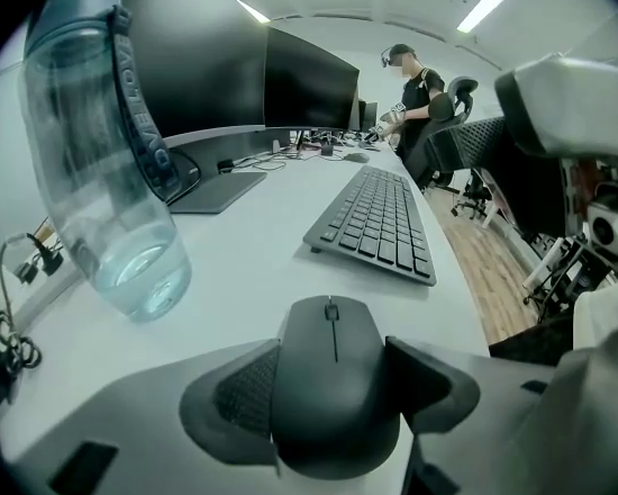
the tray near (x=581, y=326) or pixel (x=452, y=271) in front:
not in this picture
